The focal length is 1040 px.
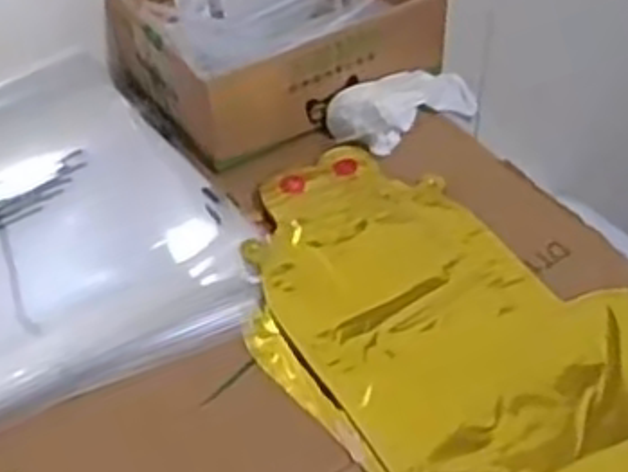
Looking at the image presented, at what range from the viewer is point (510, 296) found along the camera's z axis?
0.595 meters

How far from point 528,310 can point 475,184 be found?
0.105 metres

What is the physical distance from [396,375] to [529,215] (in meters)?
0.151

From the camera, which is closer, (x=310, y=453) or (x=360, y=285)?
(x=310, y=453)

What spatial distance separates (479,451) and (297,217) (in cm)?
18.4

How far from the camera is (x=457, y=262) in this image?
61.0 cm

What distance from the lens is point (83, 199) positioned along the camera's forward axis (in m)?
0.706

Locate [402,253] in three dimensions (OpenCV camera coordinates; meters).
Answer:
(0.053, 0.010, 0.610)

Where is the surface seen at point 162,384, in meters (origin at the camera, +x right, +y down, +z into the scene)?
(-0.081, 0.081, 0.565)

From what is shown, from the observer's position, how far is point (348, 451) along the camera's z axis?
52.5cm

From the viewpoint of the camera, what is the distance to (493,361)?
1.838ft

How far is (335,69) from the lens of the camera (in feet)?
2.224

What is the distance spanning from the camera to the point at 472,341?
22.48 inches

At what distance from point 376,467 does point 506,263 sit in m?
0.158

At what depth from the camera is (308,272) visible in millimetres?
600

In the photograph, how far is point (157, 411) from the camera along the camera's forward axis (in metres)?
0.553

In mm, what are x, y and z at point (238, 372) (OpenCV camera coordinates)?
(-40, 74, 566)

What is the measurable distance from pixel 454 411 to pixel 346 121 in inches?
8.59

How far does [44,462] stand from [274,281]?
6.31 inches
